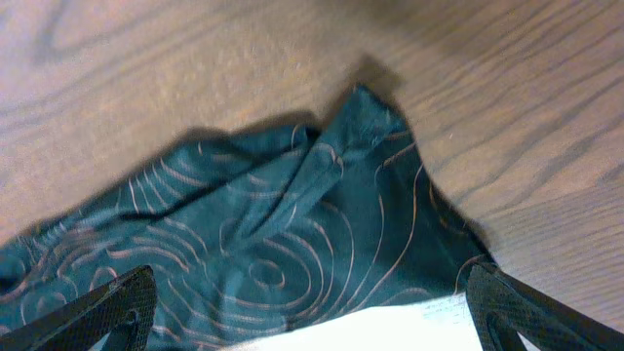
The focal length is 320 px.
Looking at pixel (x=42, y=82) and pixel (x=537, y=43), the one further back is pixel (x=42, y=82).
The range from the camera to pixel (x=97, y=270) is 26.4 cm.
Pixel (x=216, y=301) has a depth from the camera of 24.7 cm.
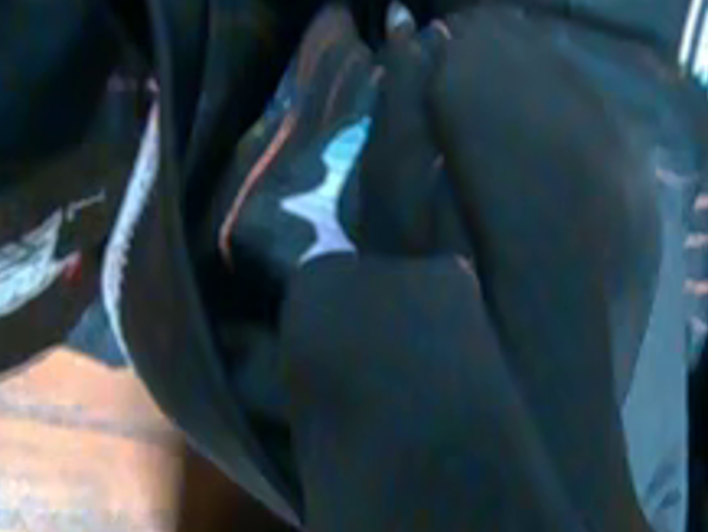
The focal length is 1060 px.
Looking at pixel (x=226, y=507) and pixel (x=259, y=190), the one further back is pixel (x=226, y=507).
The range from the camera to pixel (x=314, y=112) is 14.0 cm.
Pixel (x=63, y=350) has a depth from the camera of 18.9 cm.
